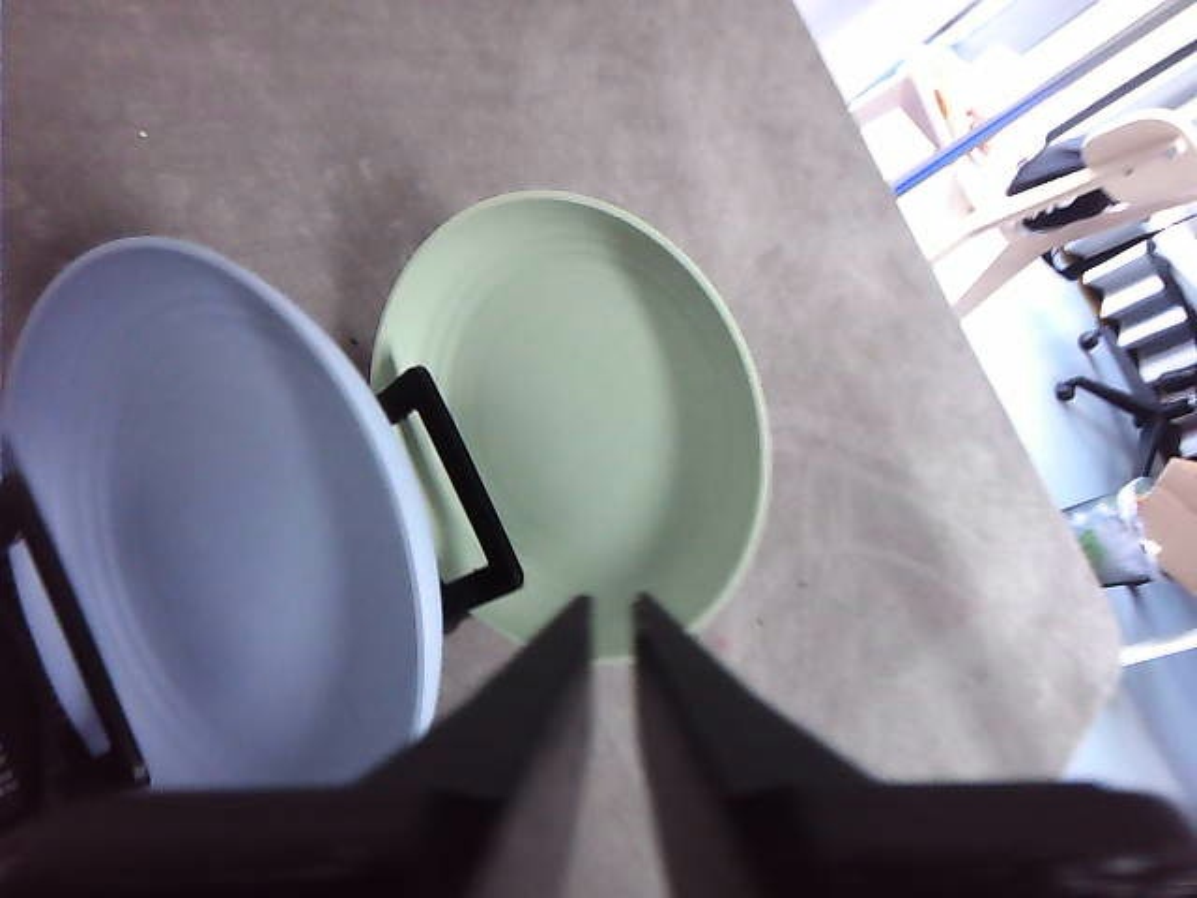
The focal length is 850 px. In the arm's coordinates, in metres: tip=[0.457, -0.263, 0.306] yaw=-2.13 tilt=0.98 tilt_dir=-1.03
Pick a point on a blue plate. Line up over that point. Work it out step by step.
Blue plate: pixel (206, 524)
Going straight down, the gripper lands at: (285, 760)
Offset right in the image ~ -0.037 m
Offset up in the image ~ 0.076 m
Image right, in the arm's axes = (cos(yaw), sin(yaw)) = (cos(-2.13), sin(-2.13)) = (-0.531, -0.848)
Image up, in the arm's axes = (-sin(yaw), cos(yaw)) = (0.848, -0.531)
Move = offset right * image right + offset up * image up = -0.037 * (-0.531, -0.848) + 0.076 * (0.848, -0.531) = (0.084, -0.009) m
Target = tip + move = (0.457, -0.263) + (0.084, -0.009) = (0.541, -0.272) m
Length of the move = sqrt(0.084**2 + (-0.009)**2) = 0.084 m
Lined up before the move (within 0.02 m)? 0.084 >= 0.02, so no
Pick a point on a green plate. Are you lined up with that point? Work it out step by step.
Green plate: pixel (580, 410)
Going straight down, the gripper lands at: (285, 760)
Offset right in the image ~ 0.093 m
Offset up in the image ~ 0.147 m
Image right, in the arm's axes = (cos(yaw), sin(yaw)) = (cos(-2.13), sin(-2.13)) = (-0.531, -0.848)
Image up, in the arm's axes = (-sin(yaw), cos(yaw)) = (0.848, -0.531)
Move = offset right * image right + offset up * image up = 0.093 * (-0.531, -0.848) + 0.147 * (0.848, -0.531) = (0.075, -0.157) m
Target = tip + move = (0.457, -0.263) + (0.075, -0.157) = (0.532, -0.420) m
Length of the move = sqrt(0.075**2 + (-0.157)**2) = 0.174 m
Lined up (within 0.02 m)? 0.174 >= 0.02, so no
